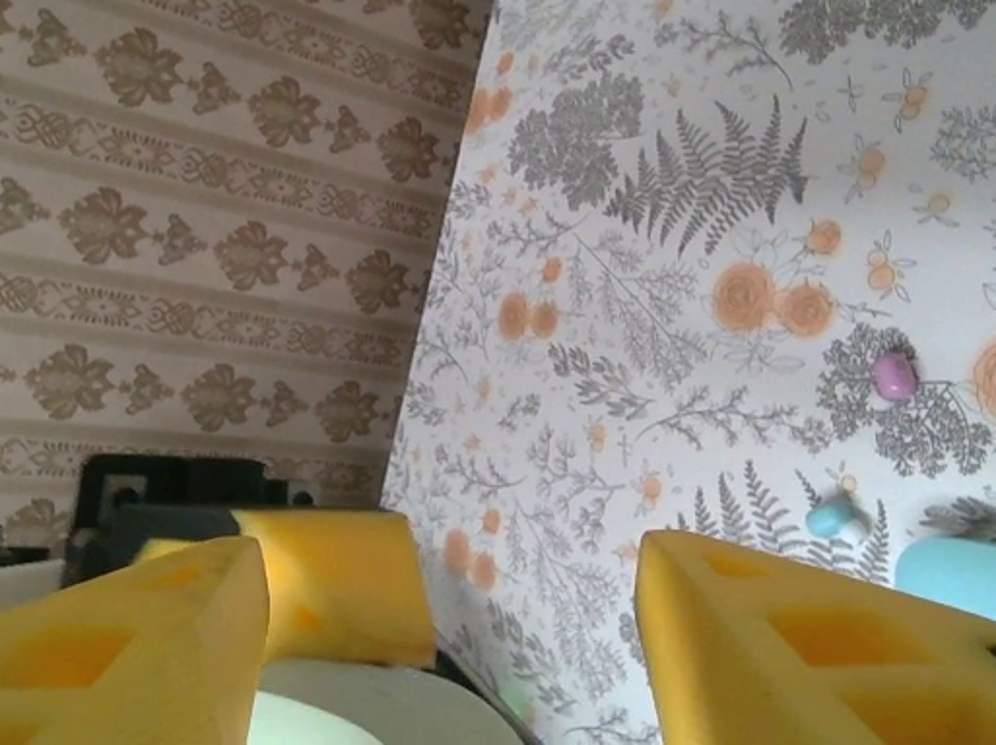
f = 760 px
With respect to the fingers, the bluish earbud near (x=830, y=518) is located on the right.
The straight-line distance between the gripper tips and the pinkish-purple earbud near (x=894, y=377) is 32.8 cm.
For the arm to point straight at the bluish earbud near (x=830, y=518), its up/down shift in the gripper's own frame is 18.8 cm down.
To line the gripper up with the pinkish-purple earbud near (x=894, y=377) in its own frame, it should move 20.9 cm right and 11.6 cm down.
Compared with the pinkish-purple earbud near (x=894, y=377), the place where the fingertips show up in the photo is lower.
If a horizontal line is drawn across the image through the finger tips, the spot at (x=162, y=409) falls above it.
